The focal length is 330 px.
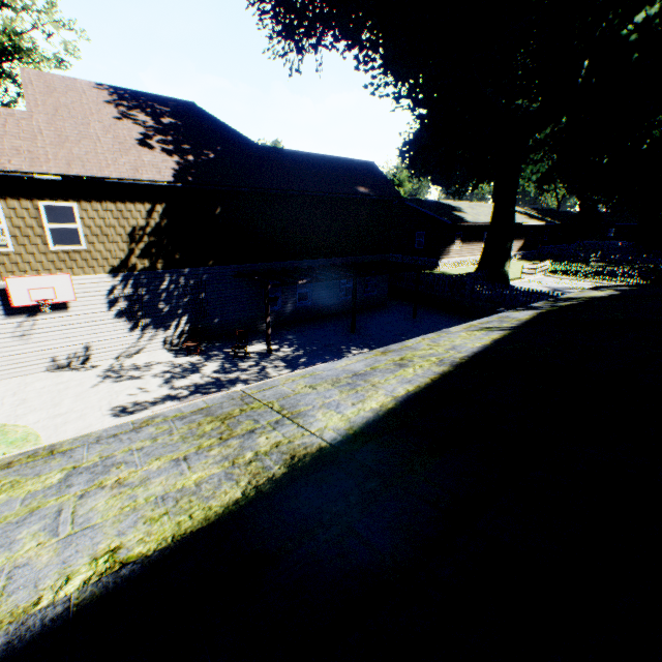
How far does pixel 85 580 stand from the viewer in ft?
4.11

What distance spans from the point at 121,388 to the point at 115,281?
4.50 m

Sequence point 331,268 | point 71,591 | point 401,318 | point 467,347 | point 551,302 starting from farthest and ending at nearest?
point 401,318 > point 331,268 > point 551,302 > point 467,347 > point 71,591

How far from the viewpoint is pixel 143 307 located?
45.9 ft

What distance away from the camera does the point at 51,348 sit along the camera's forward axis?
12.5 m

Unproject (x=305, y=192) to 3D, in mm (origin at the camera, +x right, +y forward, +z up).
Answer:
(-1264, 16516, 6890)

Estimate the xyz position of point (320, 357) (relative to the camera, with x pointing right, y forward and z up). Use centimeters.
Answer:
(-47, 1420, -113)

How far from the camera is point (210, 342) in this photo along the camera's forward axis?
15.5 m

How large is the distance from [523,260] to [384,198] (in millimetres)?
30797

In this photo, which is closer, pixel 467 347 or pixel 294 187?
pixel 467 347

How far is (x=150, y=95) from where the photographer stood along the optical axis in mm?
16172

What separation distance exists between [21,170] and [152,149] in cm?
472

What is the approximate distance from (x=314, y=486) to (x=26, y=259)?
14.7m

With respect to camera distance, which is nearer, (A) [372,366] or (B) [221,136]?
(A) [372,366]

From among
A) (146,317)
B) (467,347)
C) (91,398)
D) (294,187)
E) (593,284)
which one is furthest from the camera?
(593,284)

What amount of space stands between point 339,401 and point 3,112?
56.2ft

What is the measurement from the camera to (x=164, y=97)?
54.3 feet

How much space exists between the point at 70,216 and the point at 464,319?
70.1ft

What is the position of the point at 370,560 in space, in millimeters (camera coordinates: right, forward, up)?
(146, 1211, -838)

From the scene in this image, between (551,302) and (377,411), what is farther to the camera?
(551,302)

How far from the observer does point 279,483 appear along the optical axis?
1.73 metres

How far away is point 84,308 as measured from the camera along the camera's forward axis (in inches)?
504

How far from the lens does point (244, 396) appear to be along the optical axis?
3.12 m
